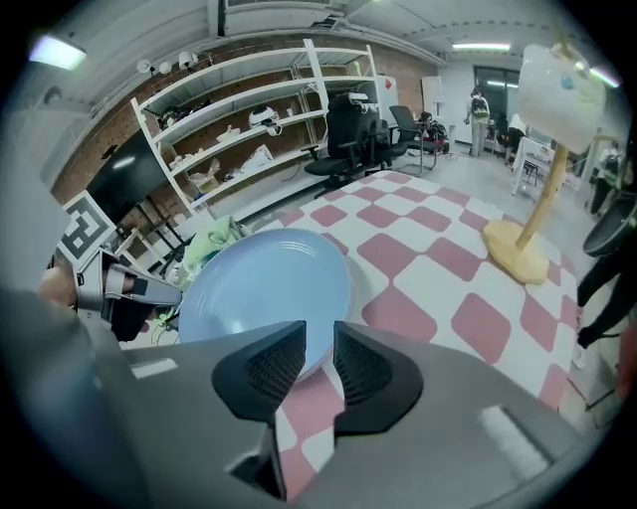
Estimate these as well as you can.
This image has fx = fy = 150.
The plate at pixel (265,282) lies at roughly 23.2 centimeters from the camera.
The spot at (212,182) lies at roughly 137.7 centimeters from the camera.
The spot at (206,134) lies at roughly 139.7 centimeters from the camera.
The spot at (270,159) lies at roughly 159.5 centimeters from the camera.
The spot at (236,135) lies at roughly 130.2 centimeters from the camera.
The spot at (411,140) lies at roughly 173.4 centimeters from the camera.
